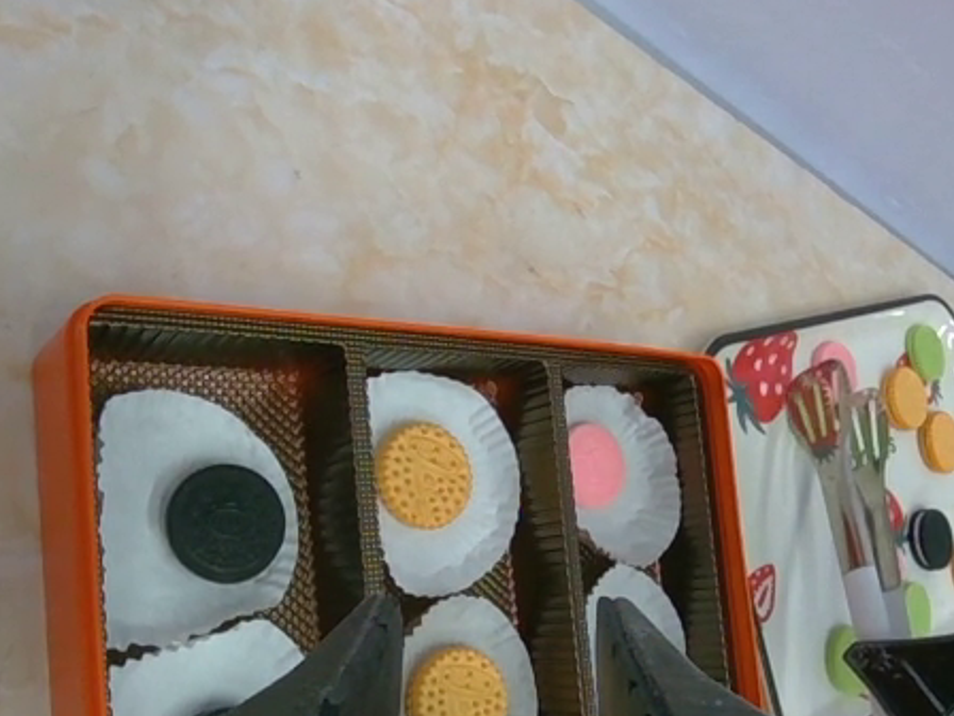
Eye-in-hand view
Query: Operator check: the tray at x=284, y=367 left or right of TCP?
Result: That's left.
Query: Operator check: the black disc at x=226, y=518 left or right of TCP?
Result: That's left.
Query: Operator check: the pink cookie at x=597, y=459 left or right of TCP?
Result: That's right.
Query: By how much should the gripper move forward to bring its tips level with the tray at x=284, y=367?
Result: Looks like 20.3 cm.
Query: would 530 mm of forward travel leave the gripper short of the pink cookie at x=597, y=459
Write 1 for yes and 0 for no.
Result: 0
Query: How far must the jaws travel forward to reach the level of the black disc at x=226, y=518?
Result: 14.0 cm from the fingertips.
